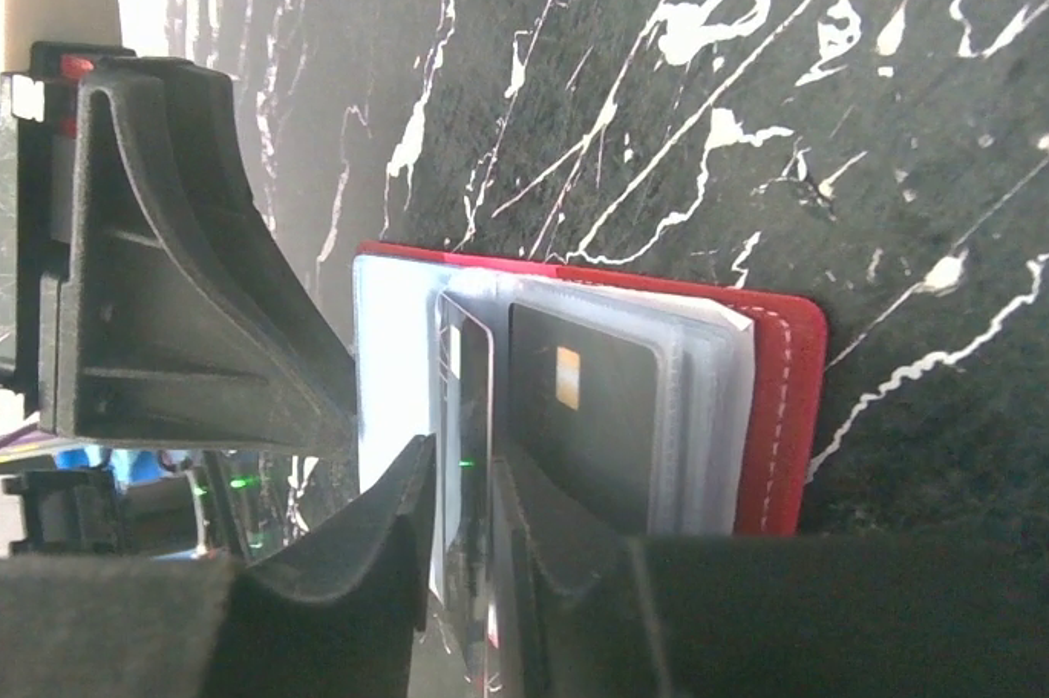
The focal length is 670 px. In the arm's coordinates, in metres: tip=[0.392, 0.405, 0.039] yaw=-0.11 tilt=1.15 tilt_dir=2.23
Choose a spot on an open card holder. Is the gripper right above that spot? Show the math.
Open card holder: at (789, 423)
Going straight down, the gripper lands at: (473, 443)
Offset right in the picture ≈ 0.069 m
Offset up in the picture ≈ 0.019 m
Picture right, in the arm's axes = (cos(yaw), sin(yaw)) = (cos(-0.11), sin(-0.11)) = (0.994, -0.110)
Picture up, in the arm's axes = (-sin(yaw), cos(yaw)) = (0.110, 0.994)
Move = offset right · picture right + offset up · picture up = 0.069 · (0.994, -0.110) + 0.019 · (0.110, 0.994) = (0.071, 0.011) m
Goal = tip + move = (0.392, 0.405) + (0.071, 0.011) = (0.463, 0.416) m
Distance to move = √(0.071² + 0.011²) = 0.072 m
Lined up (within 0.02 m)? 0.072 ≥ 0.02, so no
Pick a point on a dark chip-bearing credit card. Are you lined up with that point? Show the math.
Dark chip-bearing credit card: at (469, 377)
Going straight down, the gripper lands at: (473, 443)
Offset right in the picture ≈ -0.002 m
Offset up in the picture ≈ 0.015 m
Picture right, in the arm's axes = (cos(yaw), sin(yaw)) = (cos(-0.11), sin(-0.11)) = (0.994, -0.110)
Picture up, in the arm's axes = (-sin(yaw), cos(yaw)) = (0.110, 0.994)
Move = offset right · picture right + offset up · picture up = -0.002 · (0.994, -0.110) + 0.015 · (0.110, 0.994) = (0.000, 0.015) m
Goal = tip + move = (0.392, 0.405) + (0.000, 0.015) = (0.392, 0.420) m
Distance to move = √(0.000² + 0.015²) = 0.015 m
Lined up (within 0.02 m)? 0.015 < 0.02, so yes
